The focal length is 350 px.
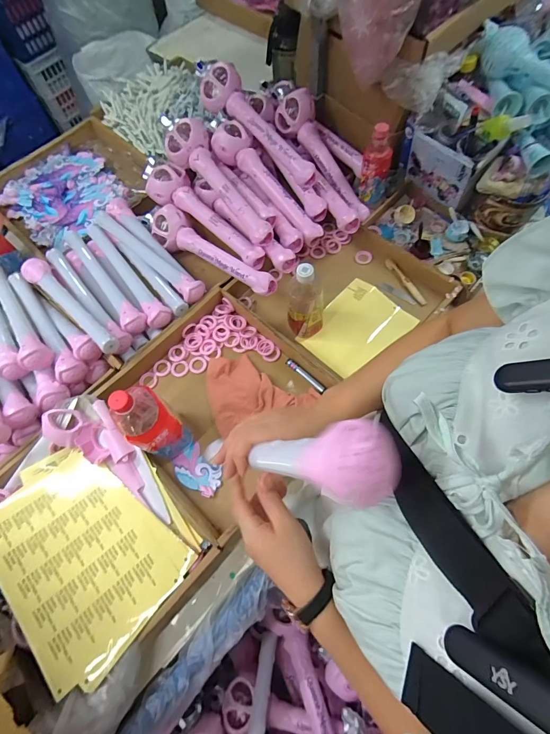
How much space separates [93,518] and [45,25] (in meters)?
2.070

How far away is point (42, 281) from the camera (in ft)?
2.389

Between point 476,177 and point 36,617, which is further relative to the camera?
point 476,177

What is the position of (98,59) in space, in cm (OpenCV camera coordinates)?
(-64.6, -112.3, 128.2)

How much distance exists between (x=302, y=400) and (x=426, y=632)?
47.6 cm

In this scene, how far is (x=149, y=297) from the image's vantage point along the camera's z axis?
0.735 meters

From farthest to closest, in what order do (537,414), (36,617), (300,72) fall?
(300,72) → (36,617) → (537,414)

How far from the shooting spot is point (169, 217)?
78.9cm

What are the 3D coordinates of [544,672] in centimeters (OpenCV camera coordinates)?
(12.1, 13.7, 15.7)

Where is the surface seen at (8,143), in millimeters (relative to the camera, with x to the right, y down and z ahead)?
(-1357, -1138, 1788)

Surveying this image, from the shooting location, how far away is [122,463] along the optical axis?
2.014ft

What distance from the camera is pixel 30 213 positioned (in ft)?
2.930

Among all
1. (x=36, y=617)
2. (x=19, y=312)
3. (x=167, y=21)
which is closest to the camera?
(x=36, y=617)

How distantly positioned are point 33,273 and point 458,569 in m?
0.872

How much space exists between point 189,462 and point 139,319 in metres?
0.307

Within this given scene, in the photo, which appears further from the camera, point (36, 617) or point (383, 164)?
point (383, 164)

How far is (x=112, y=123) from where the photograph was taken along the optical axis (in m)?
0.955

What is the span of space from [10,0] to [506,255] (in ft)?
7.259

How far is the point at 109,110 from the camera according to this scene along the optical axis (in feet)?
3.132

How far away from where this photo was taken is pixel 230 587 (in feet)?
1.904

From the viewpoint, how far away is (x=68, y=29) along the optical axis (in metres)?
1.398

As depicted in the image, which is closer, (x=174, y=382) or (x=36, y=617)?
(x=36, y=617)

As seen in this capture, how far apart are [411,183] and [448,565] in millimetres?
879
